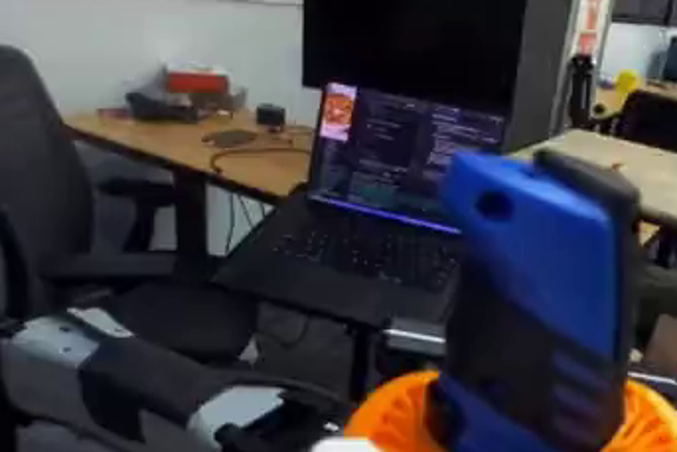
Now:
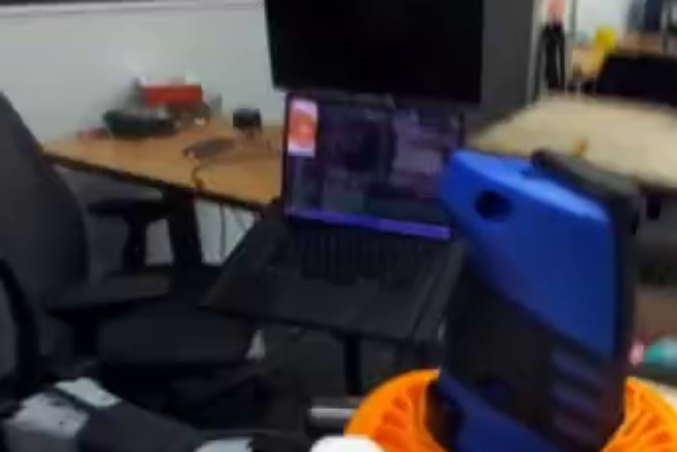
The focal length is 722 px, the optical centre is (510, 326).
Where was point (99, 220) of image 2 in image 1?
[108, 198]
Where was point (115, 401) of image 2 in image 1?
[129, 335]
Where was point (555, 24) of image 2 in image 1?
[584, 56]
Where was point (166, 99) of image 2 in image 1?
[192, 87]
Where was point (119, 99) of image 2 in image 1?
[144, 83]
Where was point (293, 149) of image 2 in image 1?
[325, 131]
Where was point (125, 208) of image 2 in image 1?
[136, 188]
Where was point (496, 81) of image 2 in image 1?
[522, 109]
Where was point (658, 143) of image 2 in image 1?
out of view
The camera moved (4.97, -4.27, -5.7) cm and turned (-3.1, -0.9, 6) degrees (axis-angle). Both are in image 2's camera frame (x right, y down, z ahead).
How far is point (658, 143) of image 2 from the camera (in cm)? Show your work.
Match in image 1: out of view, so can't triangulate
Depth ≈ 233.9 cm
